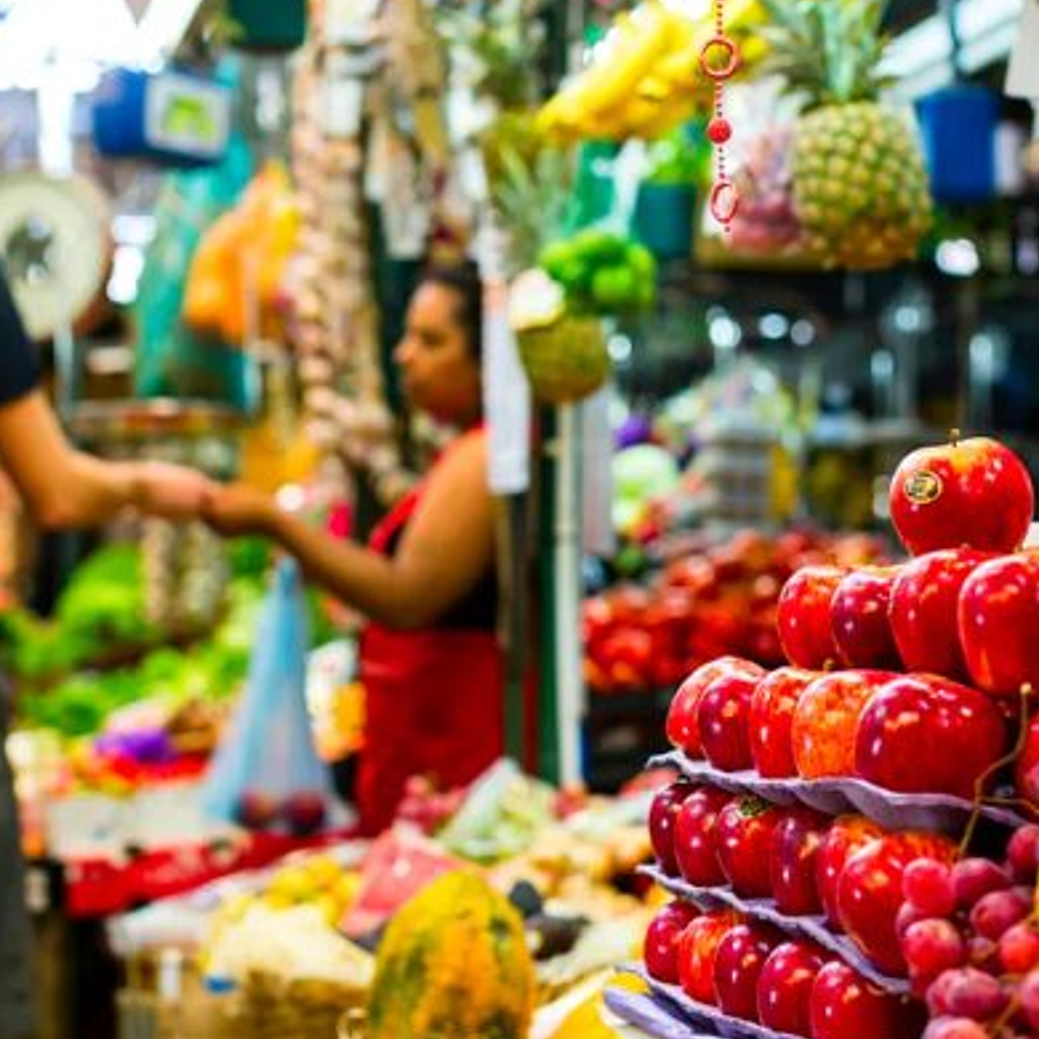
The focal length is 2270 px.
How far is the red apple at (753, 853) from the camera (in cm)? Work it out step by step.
Endpoints: (752, 799), (742, 895)
Actual size ≈ 7.4 cm
Size in pixels = sqrt((752 - 742)^2 + (895 - 799)^2) = 97 px
Depth = focal length * actual size / size in pixels = 2270 * 7.4 / 97 = 173.2 cm
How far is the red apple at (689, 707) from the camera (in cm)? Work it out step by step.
Endpoints: (739, 658), (676, 751)
Actual size ≈ 9.5 cm
Size in pixels = sqrt((739 - 676)^2 + (751 - 658)^2) = 112 px
Depth = focal length * actual size / size in pixels = 2270 * 9.5 / 112 = 192.5 cm
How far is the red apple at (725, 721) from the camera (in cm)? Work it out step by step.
Endpoints: (737, 670), (728, 771)
Actual size ≈ 8.2 cm
Size in pixels = sqrt((737 - 728)^2 + (771 - 670)^2) = 101 px
Depth = focal length * actual size / size in pixels = 2270 * 8.2 / 101 = 184.3 cm
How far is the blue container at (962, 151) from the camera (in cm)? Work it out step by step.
Endpoints: (956, 83), (956, 204)
Actual size ≈ 29.5 cm
Size in pixels = 204 - 83 = 121 px
Depth = focal length * actual size / size in pixels = 2270 * 29.5 / 121 = 553.4 cm
